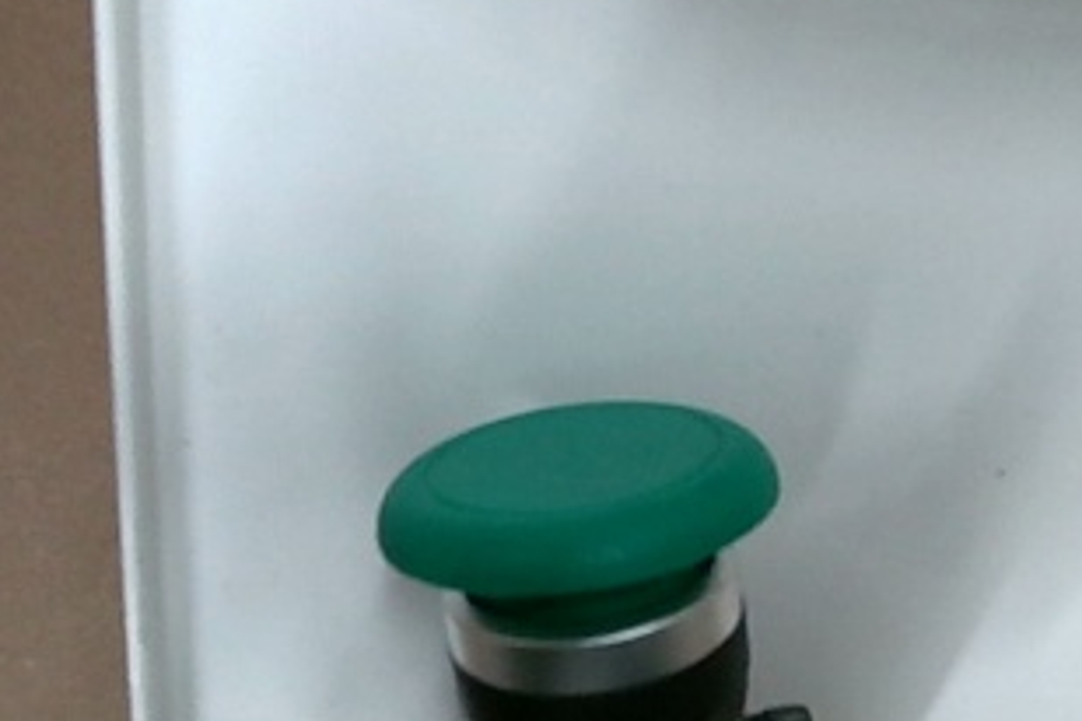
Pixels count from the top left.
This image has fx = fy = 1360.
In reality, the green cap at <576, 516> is 3.6 cm wide.
